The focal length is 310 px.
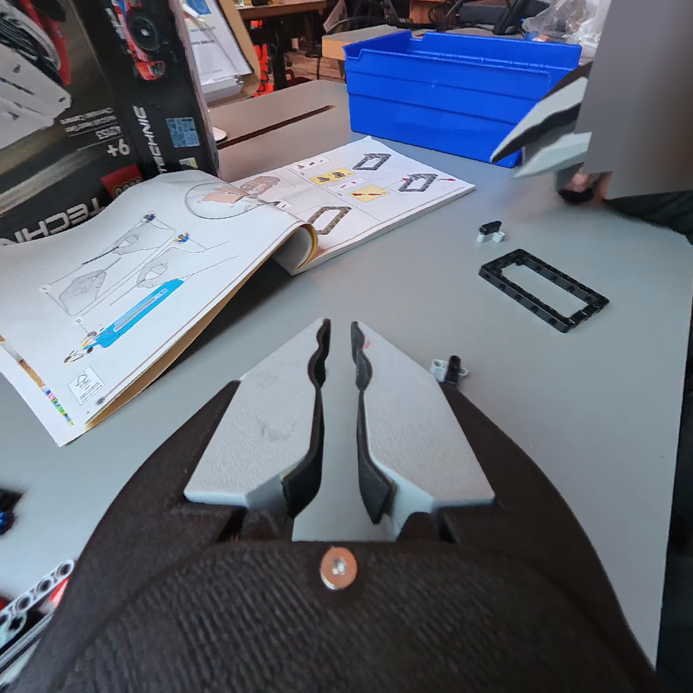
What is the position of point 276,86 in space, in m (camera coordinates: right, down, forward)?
(-0.471, -1.718, 2.083)

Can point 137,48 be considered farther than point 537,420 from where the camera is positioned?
Yes

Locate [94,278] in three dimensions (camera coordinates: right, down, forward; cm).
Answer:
(-20.5, -5.5, 25.0)

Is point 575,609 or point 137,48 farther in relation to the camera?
point 137,48

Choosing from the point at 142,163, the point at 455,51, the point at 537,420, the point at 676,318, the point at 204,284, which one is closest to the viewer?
the point at 537,420

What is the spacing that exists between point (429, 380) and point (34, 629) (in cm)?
18.7

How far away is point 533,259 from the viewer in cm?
28.9

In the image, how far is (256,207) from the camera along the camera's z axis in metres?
0.269

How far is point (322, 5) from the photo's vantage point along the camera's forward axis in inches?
69.76

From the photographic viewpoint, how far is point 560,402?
0.664ft

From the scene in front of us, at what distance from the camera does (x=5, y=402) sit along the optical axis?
0.634ft

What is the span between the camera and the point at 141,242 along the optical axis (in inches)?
10.38

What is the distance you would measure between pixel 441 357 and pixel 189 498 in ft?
0.627

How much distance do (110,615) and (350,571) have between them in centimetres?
3.8

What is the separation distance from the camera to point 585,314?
0.244 m

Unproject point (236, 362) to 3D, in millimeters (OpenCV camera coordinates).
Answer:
(-78, 12, 217)

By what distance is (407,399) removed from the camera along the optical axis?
0.290 feet

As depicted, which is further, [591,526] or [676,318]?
[676,318]

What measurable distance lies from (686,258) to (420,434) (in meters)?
0.397

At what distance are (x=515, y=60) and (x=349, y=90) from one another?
0.896ft

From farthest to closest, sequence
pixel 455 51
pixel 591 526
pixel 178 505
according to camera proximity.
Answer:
pixel 455 51, pixel 591 526, pixel 178 505

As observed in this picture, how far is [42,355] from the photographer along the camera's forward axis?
0.697 ft

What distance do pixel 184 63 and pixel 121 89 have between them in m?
0.061
